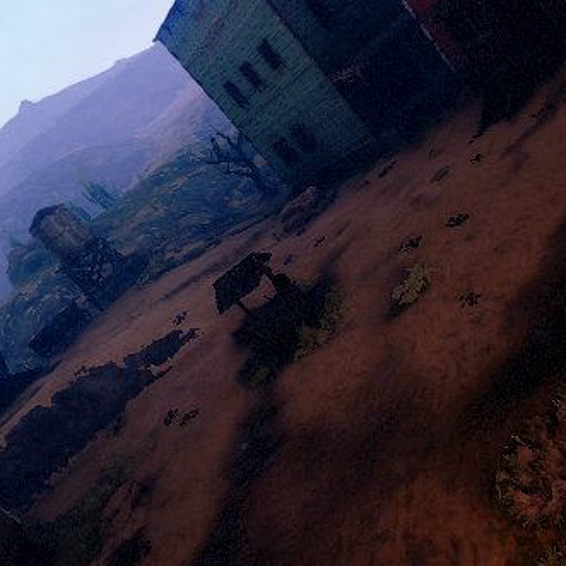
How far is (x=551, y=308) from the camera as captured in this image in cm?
788

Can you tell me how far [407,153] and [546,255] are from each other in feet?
42.1

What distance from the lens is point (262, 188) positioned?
127ft

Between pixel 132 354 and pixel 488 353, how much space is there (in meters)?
17.1

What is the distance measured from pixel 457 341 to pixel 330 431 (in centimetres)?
284

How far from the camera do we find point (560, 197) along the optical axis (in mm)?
10065

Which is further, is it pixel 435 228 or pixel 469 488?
pixel 435 228

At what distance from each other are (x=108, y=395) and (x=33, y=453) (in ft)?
10.7

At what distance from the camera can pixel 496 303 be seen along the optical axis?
9.00 metres

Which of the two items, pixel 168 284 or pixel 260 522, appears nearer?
pixel 260 522

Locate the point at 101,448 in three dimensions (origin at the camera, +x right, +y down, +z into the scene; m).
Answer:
(-6.19, 5.68, 20.03)

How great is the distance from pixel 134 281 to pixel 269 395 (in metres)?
22.9

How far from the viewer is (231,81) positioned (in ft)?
88.2

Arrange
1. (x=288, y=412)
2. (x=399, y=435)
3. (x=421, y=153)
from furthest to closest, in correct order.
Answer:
(x=421, y=153) → (x=288, y=412) → (x=399, y=435)

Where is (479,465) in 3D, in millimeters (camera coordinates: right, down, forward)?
(2446, 2248, 6735)

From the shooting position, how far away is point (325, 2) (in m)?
23.2

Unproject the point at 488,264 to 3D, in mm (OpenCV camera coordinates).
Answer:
(3936, -371, 10151)

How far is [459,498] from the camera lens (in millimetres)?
6623

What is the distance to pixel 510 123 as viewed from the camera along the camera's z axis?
49.4 ft

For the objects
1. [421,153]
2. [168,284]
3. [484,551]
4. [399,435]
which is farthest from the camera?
[168,284]

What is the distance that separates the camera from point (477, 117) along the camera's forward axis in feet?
58.5

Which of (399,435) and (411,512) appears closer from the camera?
(411,512)

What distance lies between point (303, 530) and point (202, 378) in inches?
389
